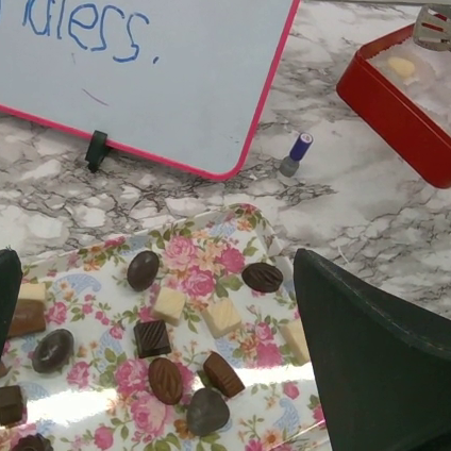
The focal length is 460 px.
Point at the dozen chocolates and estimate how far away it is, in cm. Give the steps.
Location: (166, 380)
Edges: (165, 357), (165, 403)
Size in pixels = 403 - 357 = 46 px
True size: about 3.3 cm
Depth = focal length * true size / size in pixels = 460 * 3.3 / 46 = 33.0 cm
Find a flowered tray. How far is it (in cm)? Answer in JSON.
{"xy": [222, 228], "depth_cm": 44.7}
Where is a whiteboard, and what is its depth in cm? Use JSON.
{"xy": [73, 36], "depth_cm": 42.8}
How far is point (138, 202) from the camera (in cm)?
45.2
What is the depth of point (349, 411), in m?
0.102
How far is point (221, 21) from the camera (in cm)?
40.6
